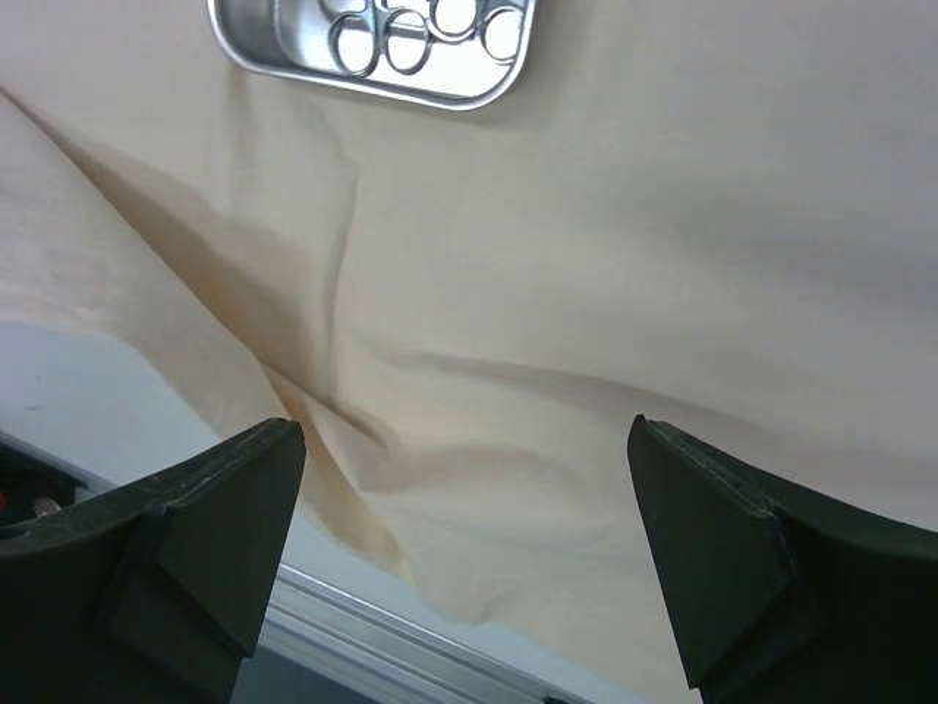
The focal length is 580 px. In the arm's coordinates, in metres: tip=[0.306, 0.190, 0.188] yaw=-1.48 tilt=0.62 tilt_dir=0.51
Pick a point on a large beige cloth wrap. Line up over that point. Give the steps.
Large beige cloth wrap: at (630, 236)
Where the gripper would land: (552, 287)
Error right in the picture ≈ 0.039 m
Error up in the picture ≈ 0.029 m
Picture right, in the arm's axes = (cos(yaw), sin(yaw)) = (cos(-1.48), sin(-1.48)) = (0.091, -0.996)
Picture up, in the arm's axes = (-sin(yaw), cos(yaw)) = (0.996, 0.091)
Move = error right * picture right + error up * picture up = 0.039 * (0.091, -0.996) + 0.029 * (0.996, 0.091) = (0.032, -0.036) m
Target = tip + move = (0.306, 0.190) + (0.032, -0.036) = (0.338, 0.154) m
Length of the move = sqrt(0.032^2 + (-0.036)^2) = 0.048 m
Lined up before moving (within 0.02 m)? 0.048 >= 0.02, so no
